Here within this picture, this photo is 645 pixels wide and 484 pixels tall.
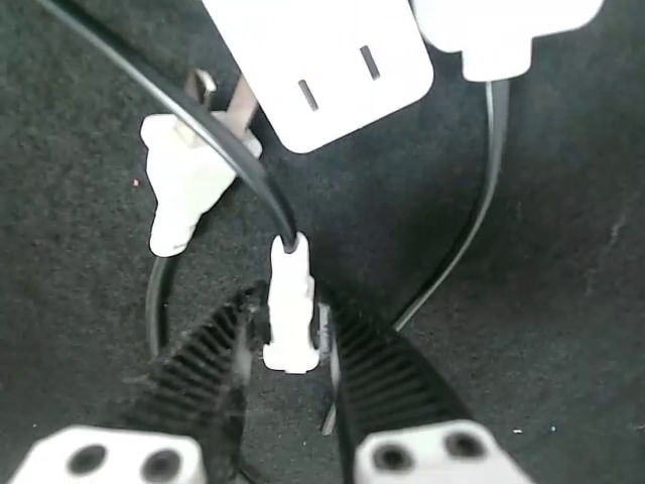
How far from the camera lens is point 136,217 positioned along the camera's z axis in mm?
120

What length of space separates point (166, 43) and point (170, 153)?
0.89 inches

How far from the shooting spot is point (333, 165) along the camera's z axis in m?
0.11

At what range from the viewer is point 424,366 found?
0.314ft

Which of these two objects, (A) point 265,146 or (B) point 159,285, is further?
(B) point 159,285

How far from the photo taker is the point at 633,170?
10.5 cm

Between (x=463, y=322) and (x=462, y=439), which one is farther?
(x=463, y=322)

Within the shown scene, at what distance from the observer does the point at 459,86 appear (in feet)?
0.32

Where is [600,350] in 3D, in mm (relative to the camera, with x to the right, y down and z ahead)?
(84, 34, 135)

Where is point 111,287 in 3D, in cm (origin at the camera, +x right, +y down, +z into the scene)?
(-5.9, 1.5, 13.3)

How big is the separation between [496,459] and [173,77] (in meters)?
0.10

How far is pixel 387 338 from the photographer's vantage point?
10.5cm

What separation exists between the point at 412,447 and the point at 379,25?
0.229 ft

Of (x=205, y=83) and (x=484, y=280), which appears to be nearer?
(x=205, y=83)

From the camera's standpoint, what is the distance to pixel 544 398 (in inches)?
5.82

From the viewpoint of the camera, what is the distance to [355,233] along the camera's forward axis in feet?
0.39

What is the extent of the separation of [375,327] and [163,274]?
2.42 inches

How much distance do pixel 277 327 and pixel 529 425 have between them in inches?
3.86

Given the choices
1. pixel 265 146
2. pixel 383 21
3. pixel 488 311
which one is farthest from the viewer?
pixel 488 311

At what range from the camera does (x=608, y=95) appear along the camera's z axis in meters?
0.10

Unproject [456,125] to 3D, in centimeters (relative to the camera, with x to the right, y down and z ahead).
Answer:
(3.1, -2.4, 10.2)

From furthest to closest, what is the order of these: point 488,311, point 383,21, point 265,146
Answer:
point 488,311
point 265,146
point 383,21

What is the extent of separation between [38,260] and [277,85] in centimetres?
9.2
